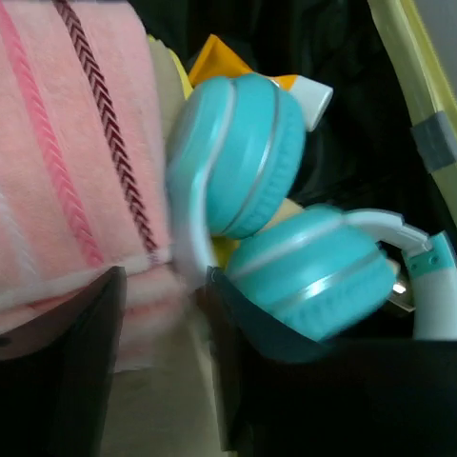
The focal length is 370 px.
In a per-half count of items, which half's total, left or right, does the headphones at <316, 270> add to?
Answer:
Right
If the towel at <20, 143> were nudged away from the picture's centre line, which way would it travel, left or right?
Answer:
Left
